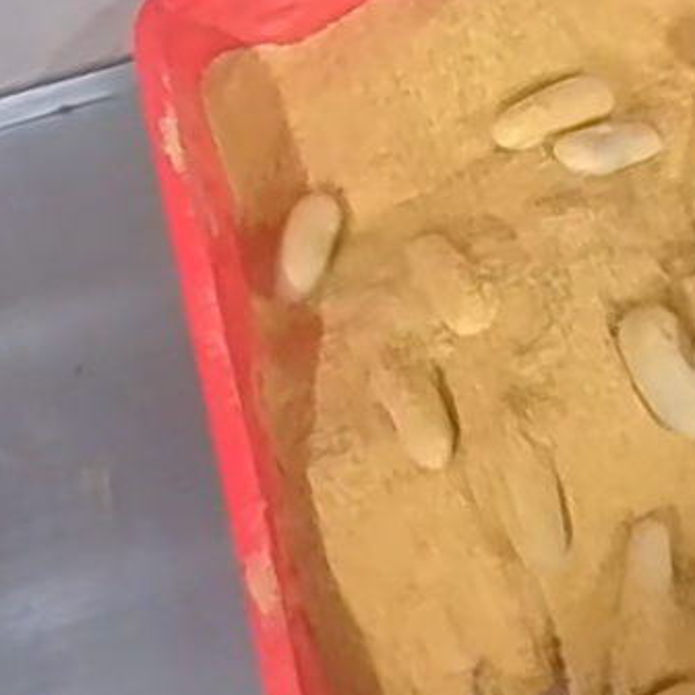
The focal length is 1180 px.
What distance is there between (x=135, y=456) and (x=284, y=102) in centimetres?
22.8

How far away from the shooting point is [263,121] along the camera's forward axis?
0.720 metres

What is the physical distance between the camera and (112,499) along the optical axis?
71.0 centimetres

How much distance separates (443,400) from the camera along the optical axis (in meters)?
0.598

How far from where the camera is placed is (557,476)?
0.554 m

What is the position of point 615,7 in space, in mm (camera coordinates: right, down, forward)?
(159, -202, 677)

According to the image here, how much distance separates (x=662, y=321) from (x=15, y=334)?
1.261 feet

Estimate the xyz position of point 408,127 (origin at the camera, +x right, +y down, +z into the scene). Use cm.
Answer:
(3.5, -12.8, 68.1)

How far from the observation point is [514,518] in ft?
1.829

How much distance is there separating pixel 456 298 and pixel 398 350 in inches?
1.58

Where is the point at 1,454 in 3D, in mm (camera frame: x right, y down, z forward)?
(-197, 59, 720)

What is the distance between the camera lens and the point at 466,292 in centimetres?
60.0

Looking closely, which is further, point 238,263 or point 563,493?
point 238,263

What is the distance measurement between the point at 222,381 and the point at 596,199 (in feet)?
0.700

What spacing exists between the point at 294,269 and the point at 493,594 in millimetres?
212

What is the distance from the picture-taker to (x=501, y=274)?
0.594 meters

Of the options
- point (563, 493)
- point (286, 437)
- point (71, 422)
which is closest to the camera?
point (563, 493)

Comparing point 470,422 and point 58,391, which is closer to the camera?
point 470,422

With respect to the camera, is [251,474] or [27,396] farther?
[27,396]

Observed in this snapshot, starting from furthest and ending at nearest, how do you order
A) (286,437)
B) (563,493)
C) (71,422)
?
(71,422), (286,437), (563,493)

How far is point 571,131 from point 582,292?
0.362 feet

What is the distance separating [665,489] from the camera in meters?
0.554

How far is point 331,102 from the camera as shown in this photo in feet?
2.317
